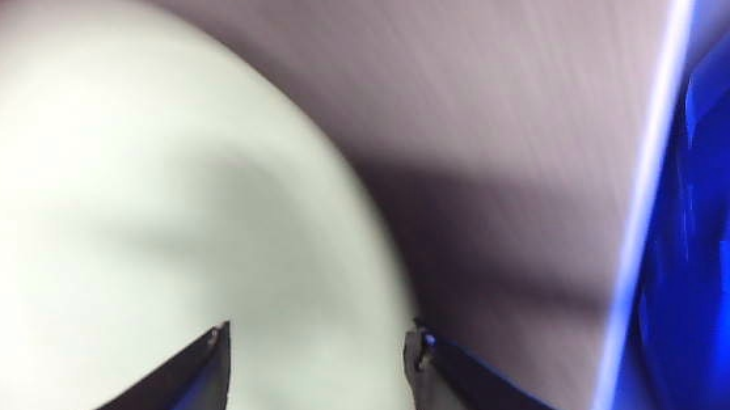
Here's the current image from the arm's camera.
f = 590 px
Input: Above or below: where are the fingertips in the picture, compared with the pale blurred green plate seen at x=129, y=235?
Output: In the picture, the fingertips are below the pale blurred green plate seen at x=129, y=235.
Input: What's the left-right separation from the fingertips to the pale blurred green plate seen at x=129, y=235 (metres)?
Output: Close to 0.07 m to the left.
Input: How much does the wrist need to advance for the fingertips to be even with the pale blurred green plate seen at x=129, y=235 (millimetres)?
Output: About 91 mm.
